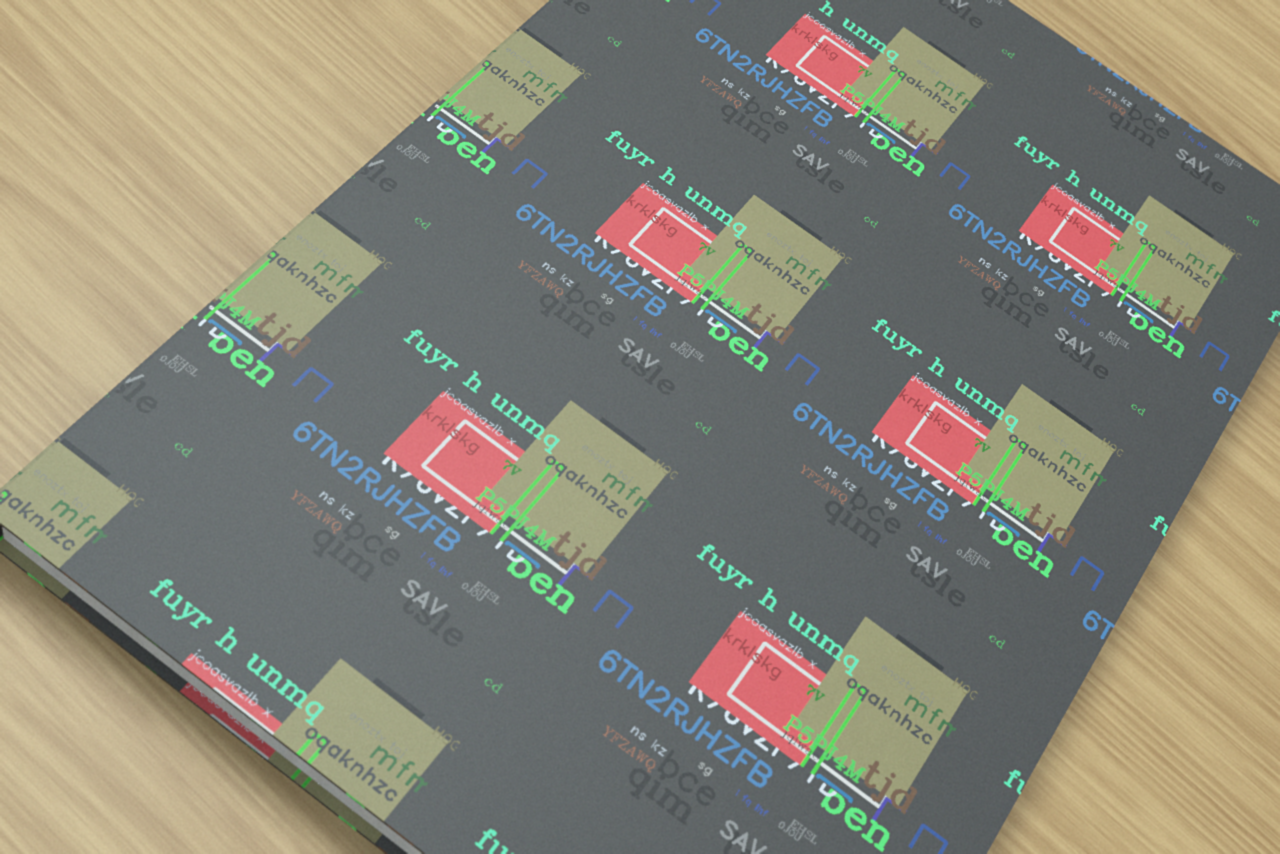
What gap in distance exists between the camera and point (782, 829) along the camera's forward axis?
27.8cm

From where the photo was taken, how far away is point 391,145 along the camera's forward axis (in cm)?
32.7

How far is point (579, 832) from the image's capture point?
26.9cm

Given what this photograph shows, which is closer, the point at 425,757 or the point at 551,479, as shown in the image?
the point at 425,757

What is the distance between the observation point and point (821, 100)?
1.183 ft

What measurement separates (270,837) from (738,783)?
75mm

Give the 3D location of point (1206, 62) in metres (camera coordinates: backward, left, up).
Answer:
(-0.417, -0.137, 0.088)

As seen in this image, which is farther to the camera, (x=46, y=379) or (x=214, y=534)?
(x=46, y=379)

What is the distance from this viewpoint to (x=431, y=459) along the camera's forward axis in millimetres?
295

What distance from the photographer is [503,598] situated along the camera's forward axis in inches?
11.24

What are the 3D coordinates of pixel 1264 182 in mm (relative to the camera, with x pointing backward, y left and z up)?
(-382, -139, 54)

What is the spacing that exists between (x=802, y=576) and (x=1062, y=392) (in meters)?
0.073

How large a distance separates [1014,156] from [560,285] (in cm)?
11.0

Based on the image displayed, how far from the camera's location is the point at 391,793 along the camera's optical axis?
0.264 m

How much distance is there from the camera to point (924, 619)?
304 millimetres

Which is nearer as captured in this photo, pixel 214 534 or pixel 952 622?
pixel 214 534

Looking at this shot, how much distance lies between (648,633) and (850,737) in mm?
38

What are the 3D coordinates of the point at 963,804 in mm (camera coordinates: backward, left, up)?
(-288, -54, -63)

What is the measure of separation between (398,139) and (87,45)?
0.066 metres

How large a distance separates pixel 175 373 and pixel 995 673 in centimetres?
15.1

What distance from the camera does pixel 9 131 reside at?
1.056ft
